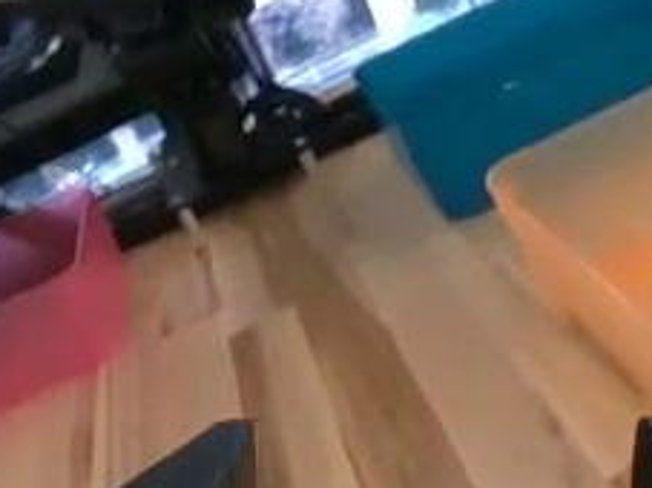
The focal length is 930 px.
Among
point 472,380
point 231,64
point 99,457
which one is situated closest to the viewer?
point 472,380

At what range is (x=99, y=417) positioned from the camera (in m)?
0.550

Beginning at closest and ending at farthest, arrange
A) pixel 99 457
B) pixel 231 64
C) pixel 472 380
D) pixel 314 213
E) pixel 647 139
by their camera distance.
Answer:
1. pixel 472 380
2. pixel 647 139
3. pixel 99 457
4. pixel 314 213
5. pixel 231 64

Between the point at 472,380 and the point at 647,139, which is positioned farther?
the point at 647,139

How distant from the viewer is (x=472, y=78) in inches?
28.39

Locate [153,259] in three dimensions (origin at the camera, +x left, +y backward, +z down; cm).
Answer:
(13.3, -73.4, 1.3)

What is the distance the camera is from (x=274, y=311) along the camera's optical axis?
1.888ft

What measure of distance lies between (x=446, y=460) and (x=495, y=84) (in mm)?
405

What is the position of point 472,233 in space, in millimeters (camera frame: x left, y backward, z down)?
(-88, -557, -6)

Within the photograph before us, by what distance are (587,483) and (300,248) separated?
328mm

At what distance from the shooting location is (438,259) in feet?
1.789

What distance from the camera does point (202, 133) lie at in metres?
0.759

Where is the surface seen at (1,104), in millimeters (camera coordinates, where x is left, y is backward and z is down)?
(393, -1162, -168)

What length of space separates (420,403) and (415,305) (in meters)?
0.091

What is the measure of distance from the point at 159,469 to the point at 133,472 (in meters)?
0.412

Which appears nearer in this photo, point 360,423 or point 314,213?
point 360,423

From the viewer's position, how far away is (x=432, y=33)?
2.325 ft

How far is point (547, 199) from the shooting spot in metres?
0.466

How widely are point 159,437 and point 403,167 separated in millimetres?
276

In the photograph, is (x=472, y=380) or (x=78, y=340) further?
(x=78, y=340)

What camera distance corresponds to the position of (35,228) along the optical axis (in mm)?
746

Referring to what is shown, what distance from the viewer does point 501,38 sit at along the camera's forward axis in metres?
0.715

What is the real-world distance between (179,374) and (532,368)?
0.227 metres
